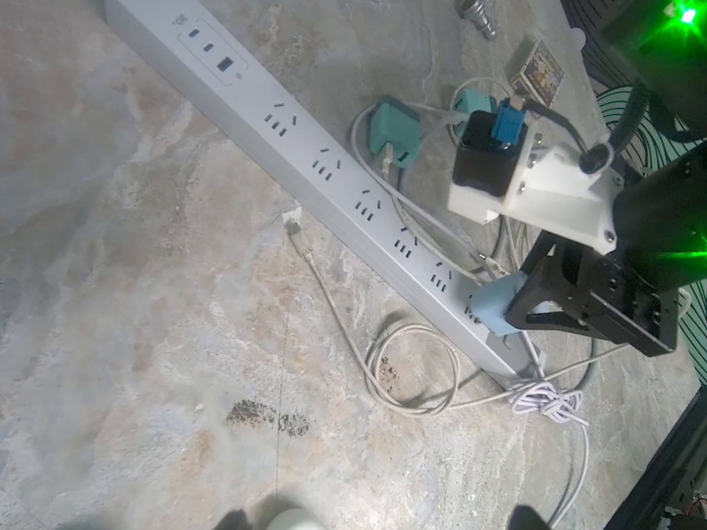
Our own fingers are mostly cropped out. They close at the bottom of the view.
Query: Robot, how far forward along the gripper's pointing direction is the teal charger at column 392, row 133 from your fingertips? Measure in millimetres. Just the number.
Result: 299
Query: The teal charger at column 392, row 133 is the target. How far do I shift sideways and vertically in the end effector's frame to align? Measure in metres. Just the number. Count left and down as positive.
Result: -0.012, -0.057
